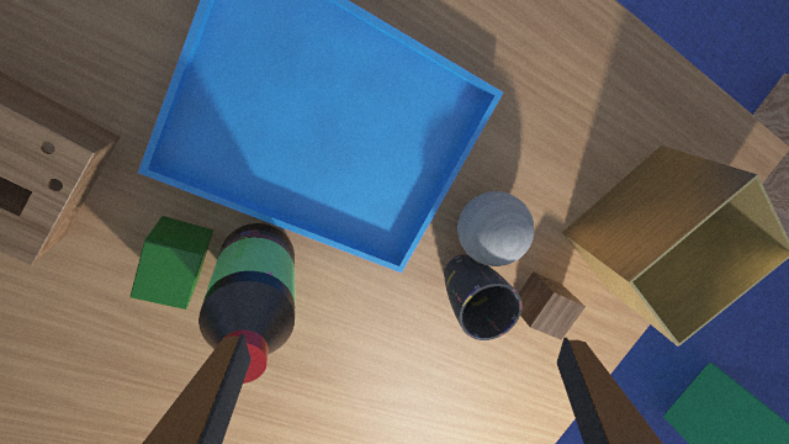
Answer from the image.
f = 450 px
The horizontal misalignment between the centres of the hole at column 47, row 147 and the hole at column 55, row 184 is 1.0 in.
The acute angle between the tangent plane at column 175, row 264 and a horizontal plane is 0 degrees.
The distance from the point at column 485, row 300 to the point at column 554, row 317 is 2.9 in.
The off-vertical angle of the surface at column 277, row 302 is 33 degrees.
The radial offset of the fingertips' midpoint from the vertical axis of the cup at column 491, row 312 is 7.6 in.
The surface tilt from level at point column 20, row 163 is 0 degrees.
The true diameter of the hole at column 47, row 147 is 0.3 in.
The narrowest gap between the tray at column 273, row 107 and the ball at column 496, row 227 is 0.8 in.
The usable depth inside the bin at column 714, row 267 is 3.9 in.
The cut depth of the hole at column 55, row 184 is 0.3 in.
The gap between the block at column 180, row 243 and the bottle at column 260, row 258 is 0.4 in.
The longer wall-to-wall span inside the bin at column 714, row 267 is 4.8 in.
